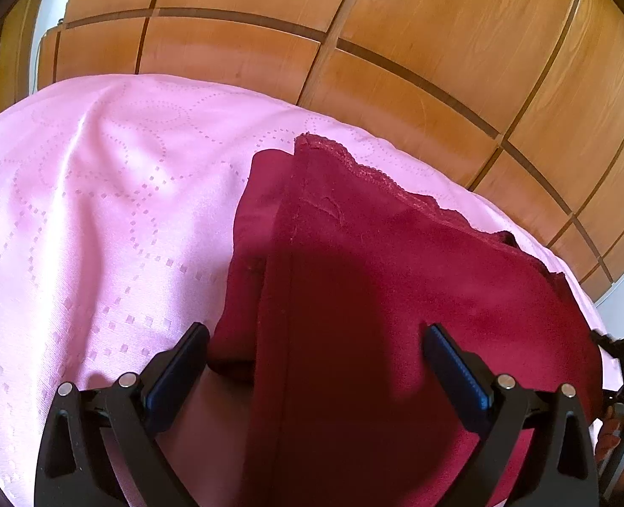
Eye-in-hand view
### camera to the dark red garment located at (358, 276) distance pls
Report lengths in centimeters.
11.7 cm

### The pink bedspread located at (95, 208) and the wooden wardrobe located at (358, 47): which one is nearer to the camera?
The pink bedspread

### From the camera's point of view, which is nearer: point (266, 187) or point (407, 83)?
Point (266, 187)

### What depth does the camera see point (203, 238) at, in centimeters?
13.4 cm

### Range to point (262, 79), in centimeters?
38.3 cm

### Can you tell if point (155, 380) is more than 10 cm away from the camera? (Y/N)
N

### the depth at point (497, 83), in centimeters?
30.9 cm

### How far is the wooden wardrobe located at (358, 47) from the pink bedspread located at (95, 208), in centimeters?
43.5 cm

